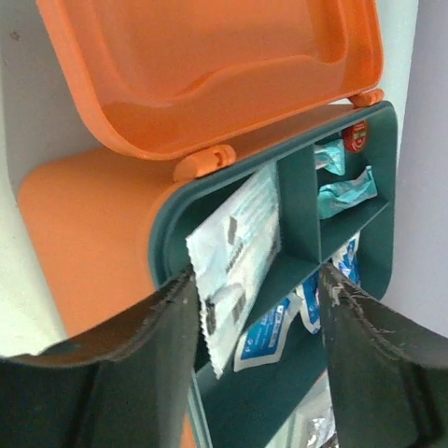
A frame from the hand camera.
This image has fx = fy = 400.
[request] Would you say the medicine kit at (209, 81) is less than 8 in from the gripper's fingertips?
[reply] yes
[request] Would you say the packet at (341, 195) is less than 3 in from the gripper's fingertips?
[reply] no
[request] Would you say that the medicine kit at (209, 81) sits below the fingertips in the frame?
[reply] no
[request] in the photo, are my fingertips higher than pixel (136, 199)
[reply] no
